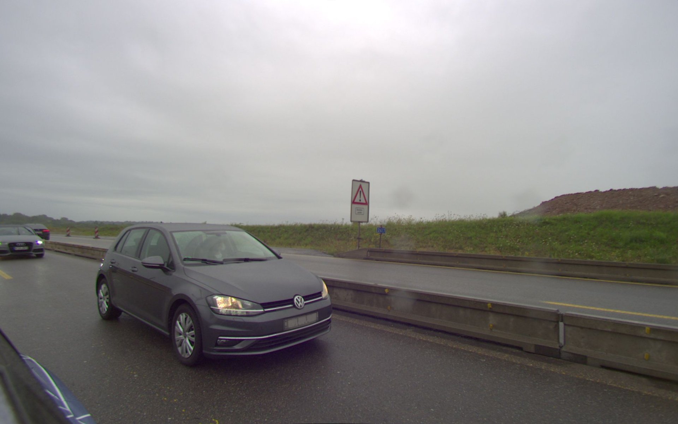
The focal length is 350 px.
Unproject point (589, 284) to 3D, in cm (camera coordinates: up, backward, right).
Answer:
(-188, -932, 677)

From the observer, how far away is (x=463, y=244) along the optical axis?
19.4m

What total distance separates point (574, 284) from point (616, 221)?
9.41 m

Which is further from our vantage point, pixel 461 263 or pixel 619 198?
pixel 619 198

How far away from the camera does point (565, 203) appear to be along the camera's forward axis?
91.3 ft

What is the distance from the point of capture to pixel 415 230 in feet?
76.8

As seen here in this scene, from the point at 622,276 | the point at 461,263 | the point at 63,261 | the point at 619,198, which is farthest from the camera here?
the point at 619,198

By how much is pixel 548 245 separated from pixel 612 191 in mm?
16044

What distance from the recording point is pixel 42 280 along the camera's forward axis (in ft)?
30.1

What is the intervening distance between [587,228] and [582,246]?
72.8 inches

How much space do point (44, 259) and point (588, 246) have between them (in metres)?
23.7

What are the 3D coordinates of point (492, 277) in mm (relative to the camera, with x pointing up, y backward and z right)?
(-1805, -9770, 4402)

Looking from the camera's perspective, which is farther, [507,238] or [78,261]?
[507,238]

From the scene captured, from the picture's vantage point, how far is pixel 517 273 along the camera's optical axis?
1049cm

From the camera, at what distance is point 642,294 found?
8800 millimetres

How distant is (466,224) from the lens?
21714mm

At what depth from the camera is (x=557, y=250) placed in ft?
52.0

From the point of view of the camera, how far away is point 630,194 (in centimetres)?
2563

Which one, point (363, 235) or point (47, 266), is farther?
point (363, 235)

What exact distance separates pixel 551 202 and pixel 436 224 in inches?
489

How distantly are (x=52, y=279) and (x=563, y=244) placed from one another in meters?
19.3

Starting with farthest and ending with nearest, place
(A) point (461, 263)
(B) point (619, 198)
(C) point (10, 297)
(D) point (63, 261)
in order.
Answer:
1. (B) point (619, 198)
2. (D) point (63, 261)
3. (A) point (461, 263)
4. (C) point (10, 297)

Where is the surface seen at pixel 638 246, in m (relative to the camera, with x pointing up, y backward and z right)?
(-1.41, -14.34, 12.41)
